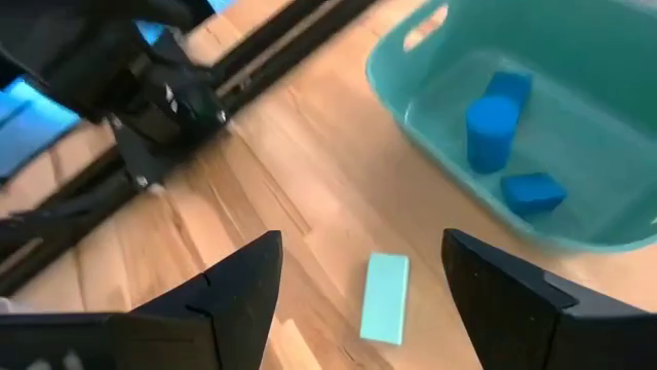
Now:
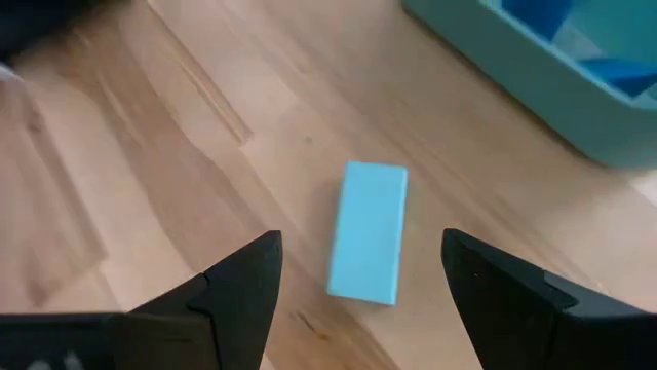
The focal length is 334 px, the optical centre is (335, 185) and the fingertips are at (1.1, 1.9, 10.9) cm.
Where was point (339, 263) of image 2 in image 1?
[367, 315]
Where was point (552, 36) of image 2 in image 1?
[496, 170]
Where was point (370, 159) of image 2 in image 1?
[387, 249]
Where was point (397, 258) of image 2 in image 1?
[402, 312]
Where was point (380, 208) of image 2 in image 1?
[391, 282]
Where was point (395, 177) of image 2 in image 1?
[401, 262]
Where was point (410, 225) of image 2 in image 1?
[412, 291]
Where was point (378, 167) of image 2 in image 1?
[390, 256]
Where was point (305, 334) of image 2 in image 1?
[348, 362]
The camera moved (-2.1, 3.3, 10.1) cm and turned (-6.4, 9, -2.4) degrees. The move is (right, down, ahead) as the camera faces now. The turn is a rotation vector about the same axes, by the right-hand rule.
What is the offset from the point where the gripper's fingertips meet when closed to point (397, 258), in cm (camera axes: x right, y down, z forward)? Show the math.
Same point in image 1: (402, 312)
Lens distortion: small
With the camera's turn undone = (402, 312) rotated by (6.4, -9, 2.4) degrees = (343, 271)
Shift in x = 343 − 397 = -54 px
Pixels from centre = 343 − 335 = 8 px
Depth = (focal length × move right − pixels from centre × move ahead) ÷ shift = (334 × (-2.1) − 8 × 10.1) ÷ (-54) = (-701.4 − 80.8) ÷ (-54) = -782.2 ÷ (-54) = 14.5 cm
Right of the camera = (x − centre x) × depth ÷ focal length = (397 − 335) × 14.5 ÷ 334 = 2.7 cm
Down from the camera = (y − centre y) × depth ÷ focal length = (258 − 185) × 14.5 ÷ 334 = 3.2 cm
Offset = (right, down, depth) − fingertips = (2.7, 3.2, 14.5) − (1.1, 1.9, 10.9) = (1.6, 1.3, 3.6) cm
Would the fingertips close on that exact spot? no
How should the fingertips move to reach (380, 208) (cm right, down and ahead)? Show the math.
Same point in image 1: (391, 282)
Lens distortion: small
With the camera's turn undone = (391, 282) rotated by (6.4, -9, 2.4) degrees = (334, 243)
Shift in x = 334 − 380 = -46 px
Pixels from centre = 334 − 335 = -1 px
Depth = (focal length × move right − pixels from centre × move ahead) ÷ shift = (334 × (-2.1) − (-1) × 10.1) ÷ (-46) = (-701.4 − (-10.1)) ÷ (-46) = -691.3 ÷ (-46) = 15.0 cm
Right of the camera = (x − centre x) × depth ÷ focal length = (380 − 335) × 15.0 ÷ 334 = 2.0 cm
Down from the camera = (y − centre y) × depth ÷ focal length = (208 − 185) × 15.0 ÷ 334 = 1.0 cm
Offset = (right, down, depth) − fingertips = (2.0, 1.0, 15.0) − (1.1, 1.9, 10.9) = (0.9, -0.9, 4.1) cm
Would the fingertips close on that exact spot? no
